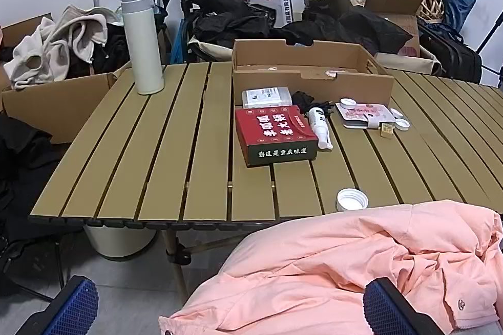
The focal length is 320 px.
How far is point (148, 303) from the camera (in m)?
0.828
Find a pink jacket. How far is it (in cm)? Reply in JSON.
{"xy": [323, 287], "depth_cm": 25.7}
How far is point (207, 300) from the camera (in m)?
0.290
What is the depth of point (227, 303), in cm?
27.2
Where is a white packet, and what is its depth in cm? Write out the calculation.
Location: (266, 98)
Opposite edges: (242, 99), (291, 95)
Apparent size = sqrt((291 - 242)^2 + (99 - 95)^2) = 49 px
Actual size ≈ 8.4 cm
Depth = focal length * actual size / apparent size = 320 * 8.4 / 49 = 54.9 cm
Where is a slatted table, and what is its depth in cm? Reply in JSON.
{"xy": [139, 159], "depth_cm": 47.1}
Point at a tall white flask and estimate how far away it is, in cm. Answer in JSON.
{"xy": [142, 42], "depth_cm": 55.7}
